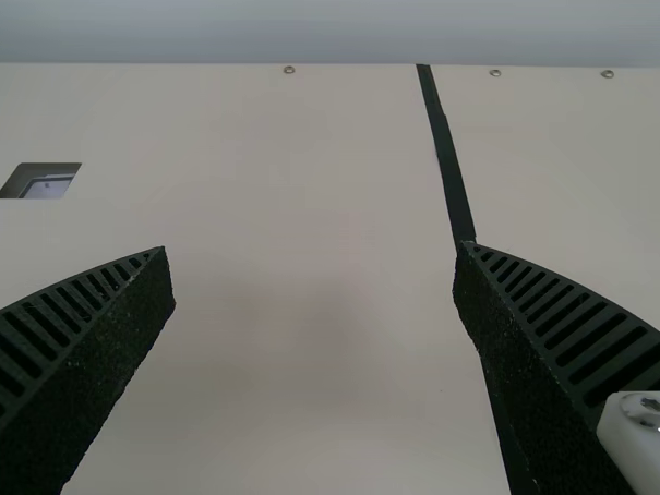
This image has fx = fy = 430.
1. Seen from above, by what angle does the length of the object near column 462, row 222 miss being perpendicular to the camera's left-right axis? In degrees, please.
2 deg.
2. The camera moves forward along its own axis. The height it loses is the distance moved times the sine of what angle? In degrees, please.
51 deg.
